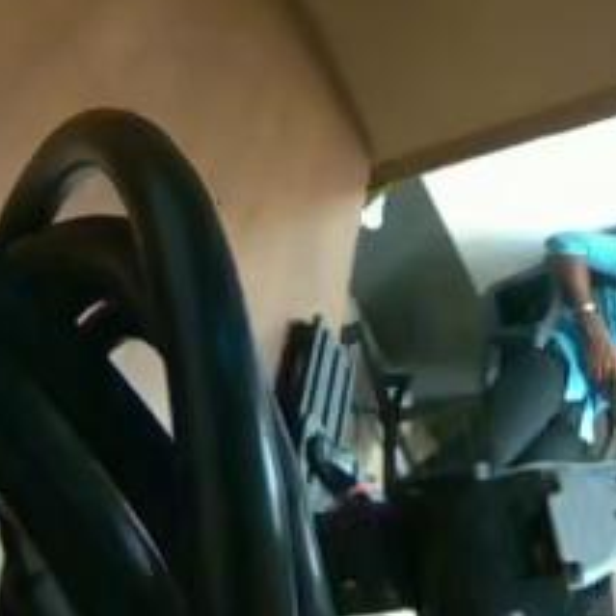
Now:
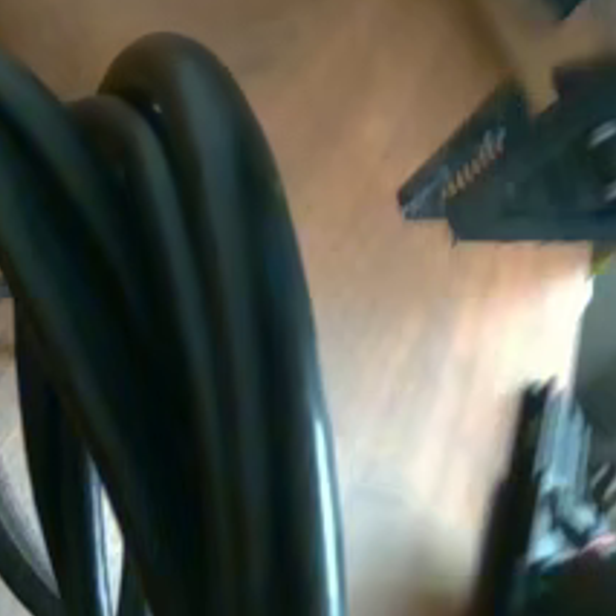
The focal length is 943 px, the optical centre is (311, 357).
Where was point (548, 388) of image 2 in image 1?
[313, 326]
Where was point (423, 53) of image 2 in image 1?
out of view
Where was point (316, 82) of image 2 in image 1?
out of view
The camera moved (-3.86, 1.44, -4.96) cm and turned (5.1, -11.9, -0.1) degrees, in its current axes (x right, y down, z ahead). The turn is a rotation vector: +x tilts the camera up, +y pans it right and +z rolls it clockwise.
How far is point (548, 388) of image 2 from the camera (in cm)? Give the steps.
Same point in image 1: (313, 326)
Lens distortion: small
With the camera's turn undone = (313, 326) rotated by (-5.1, 11.9, 0.1) degrees = (512, 411)
Shift in x = 512 - 548 = -36 px
Pixels from centre = 512 - 311 = 201 px
Depth = (focal length · move right - pixels from centre · move ahead) / shift = (943 · (-3.86) - 201 · (-4.96)) / (-36) = (-3639.98 - (-996.96)) / (-36) = -2643.02 / (-36) = 73.4 cm
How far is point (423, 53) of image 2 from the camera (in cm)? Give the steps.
Same point in image 1: out of view, so can't triangulate
Estimated depth ≈ 73.7 cm
